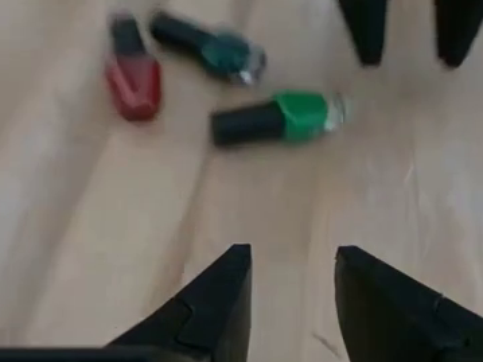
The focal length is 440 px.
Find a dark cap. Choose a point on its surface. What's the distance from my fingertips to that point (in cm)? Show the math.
Where the fingertips would meet: pixel (292, 260), depth ~ 10.9 cm
Dark cap: pixel (253, 123), depth ~ 19.5 cm
Ahead = object depth - fingertip depth = 19.5 - 10.9 = 8.6 cm
Right of the fingertips ~ -0.9 cm
Down from the fingertips ~ -4.7 cm
Distance = sqrt(ahead**2 + right**2 + down**2) = sqrt(8.6**2 + (-0.9)**2 + (-4.7)**2) = 9.8 cm
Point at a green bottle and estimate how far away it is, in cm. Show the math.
Position in the image: (292, 117)
Edges: (277, 93), (279, 138)
Size in the image = sqrt((279 - 277)**2 + (138 - 93)**2) = 45 px
Real size ~ 2.2 cm
Distance from the camera = focal length * real size / size in the image = 440 * 2.2 / 45 = 21.5 cm
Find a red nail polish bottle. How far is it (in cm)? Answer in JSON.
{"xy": [133, 74], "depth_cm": 20.4}
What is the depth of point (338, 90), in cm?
23.2
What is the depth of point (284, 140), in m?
0.206
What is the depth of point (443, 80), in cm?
24.6
